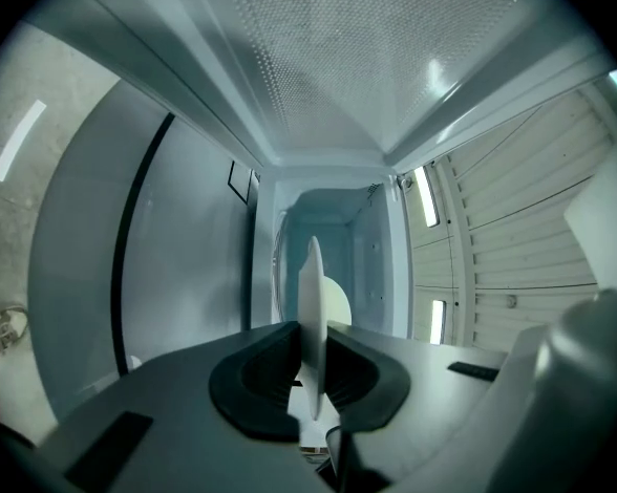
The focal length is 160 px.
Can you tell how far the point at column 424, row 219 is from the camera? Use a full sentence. The estimated depth of the point at column 424, row 219 from the camera is 2.54 meters.
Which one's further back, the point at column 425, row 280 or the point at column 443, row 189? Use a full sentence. Of the point at column 425, row 280 and the point at column 443, row 189, the more remote from the camera is the point at column 425, row 280.
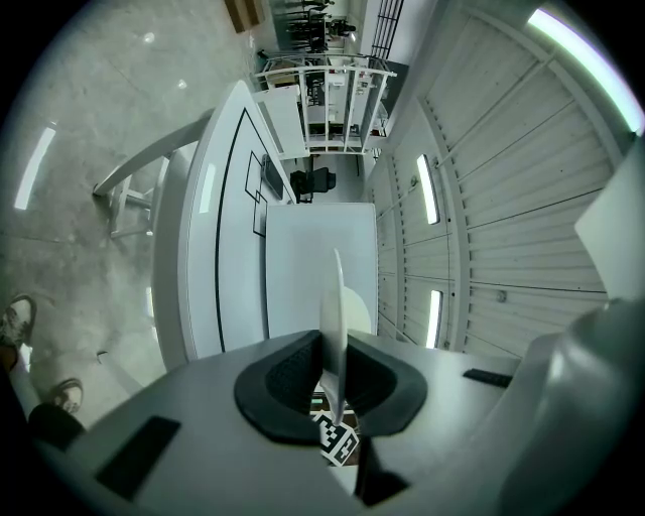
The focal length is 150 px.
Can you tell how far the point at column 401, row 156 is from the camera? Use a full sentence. The estimated depth of the point at column 401, row 156 from the camera is 3.15 meters.
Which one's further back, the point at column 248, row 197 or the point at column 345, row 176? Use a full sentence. Of the point at column 248, row 197 and the point at column 345, row 176, the more remote from the camera is the point at column 345, row 176.
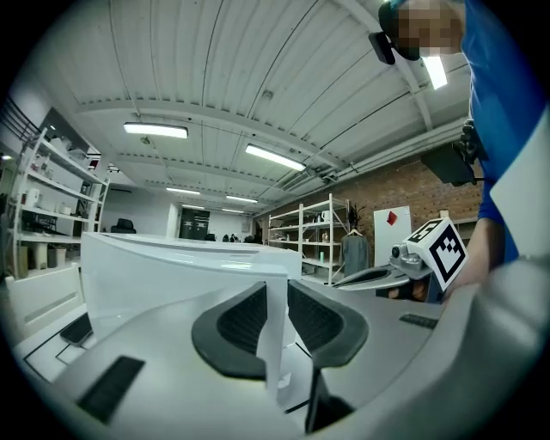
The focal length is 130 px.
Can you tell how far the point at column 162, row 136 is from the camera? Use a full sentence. The estimated depth of the point at column 162, row 136 from the camera is 1.90 meters.
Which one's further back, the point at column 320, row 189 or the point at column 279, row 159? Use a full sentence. Of the point at column 320, row 189 and the point at column 279, row 159, the more remote from the camera is the point at column 320, row 189.
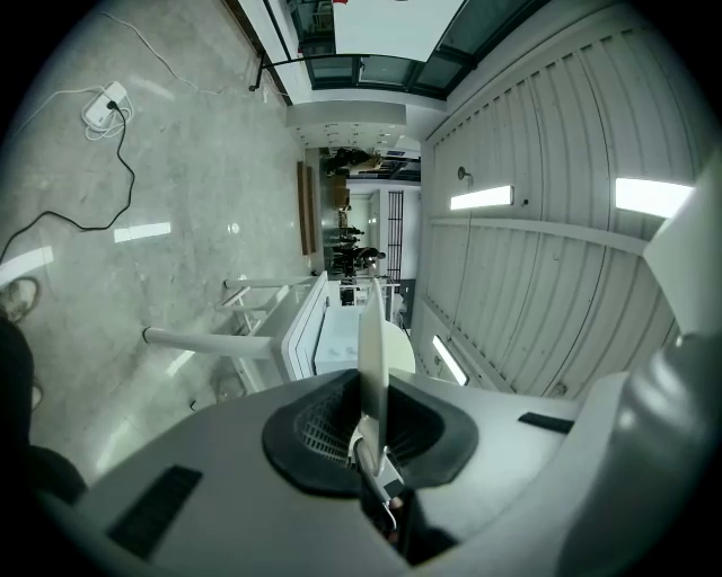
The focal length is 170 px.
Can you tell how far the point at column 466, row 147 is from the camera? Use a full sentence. The estimated depth of the point at column 466, row 147 from the camera is 2.10 meters.
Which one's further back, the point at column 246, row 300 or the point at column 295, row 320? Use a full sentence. Of the point at column 246, row 300 and the point at column 295, row 320, the more remote from the camera is the point at column 246, row 300.
